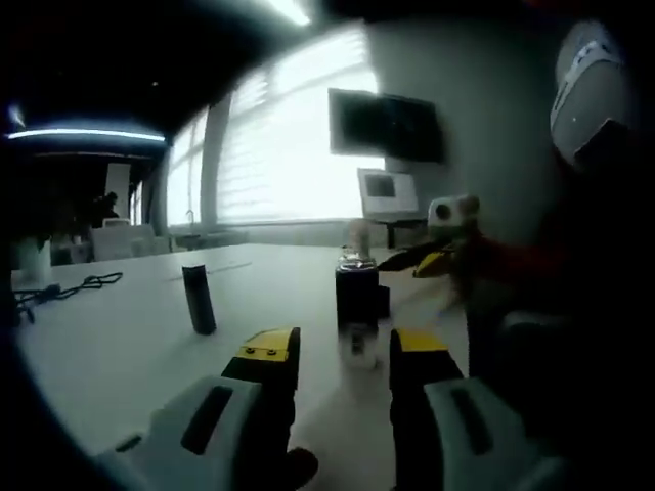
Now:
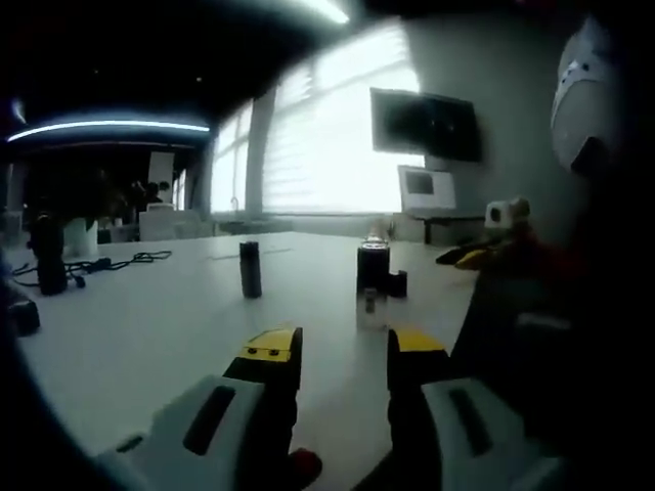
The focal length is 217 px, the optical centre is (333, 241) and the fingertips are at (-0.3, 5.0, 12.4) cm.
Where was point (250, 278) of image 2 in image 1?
[199, 312]
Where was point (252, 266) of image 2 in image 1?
[200, 297]
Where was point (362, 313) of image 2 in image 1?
[348, 353]
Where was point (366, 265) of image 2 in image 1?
[347, 289]
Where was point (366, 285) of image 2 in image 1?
[351, 320]
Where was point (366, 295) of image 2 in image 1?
[352, 331]
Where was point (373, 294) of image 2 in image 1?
[360, 330]
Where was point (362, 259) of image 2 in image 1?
[344, 283]
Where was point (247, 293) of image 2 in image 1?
[197, 328]
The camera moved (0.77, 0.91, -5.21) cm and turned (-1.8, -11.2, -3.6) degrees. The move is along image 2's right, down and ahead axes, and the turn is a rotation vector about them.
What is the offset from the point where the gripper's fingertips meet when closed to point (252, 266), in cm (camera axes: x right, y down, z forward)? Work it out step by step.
In image 1: (200, 297)
Lens distortion: large, but it has little effect on this depth
With the camera's turn undone = (200, 297) rotated by (1.8, 11.2, 3.6) degrees = (251, 279)
Parallax in y = 279 − 266 = 13 px
Pixels from centre = 279 − 241 = 38 px
Depth = (focal length × move down − pixels from centre × move ahead) ÷ parallax = (217 × 0.91 − 38 × (-5.21)) ÷ 13 = (197.47 − (-197.98)) ÷ 13 = 395.45 ÷ 13 = 30.4 cm
Right of the camera ≈ -12.1 cm
Down from the camera ≈ 3.7 cm
Offset = (right, down, depth) − fingertips = (-12.1, 3.7, 30.4) − (-0.3, 5.0, 12.4) = (-11.8, -1.3, 18.0) cm
If I closed now, would that point be between the fingertips? no
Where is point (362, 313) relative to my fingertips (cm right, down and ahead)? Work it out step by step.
In image 1: (348, 353)
Lens distortion: too large to triangulate
Estimated depth ≈ 21.7 cm
Right of the camera ≈ 3.0 cm
Down from the camera ≈ 7.5 cm
Offset = (right, down, depth) − fingertips = (3.0, 7.5, 21.7) − (-0.3, 5.0, 12.4) = (3.3, 2.5, 9.3) cm
If I closed now, would that point be between the fingertips? no
